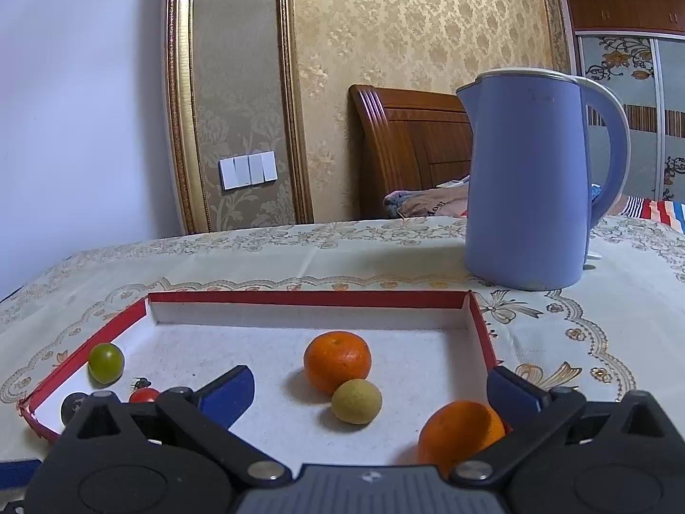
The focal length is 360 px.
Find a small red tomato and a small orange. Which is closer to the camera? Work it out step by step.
Small red tomato: at (143, 392), depth ≈ 18.5 cm
Small orange: at (336, 357), depth ≈ 21.3 cm
Depths: 18.5 < 21.3
Closer to the camera: small red tomato
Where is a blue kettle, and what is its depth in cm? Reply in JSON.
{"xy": [532, 211], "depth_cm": 32.7}
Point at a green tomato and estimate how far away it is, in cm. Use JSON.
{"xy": [107, 359], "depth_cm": 22.5}
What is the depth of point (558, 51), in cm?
200.9
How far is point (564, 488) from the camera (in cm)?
4.7
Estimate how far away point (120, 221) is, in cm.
82.6
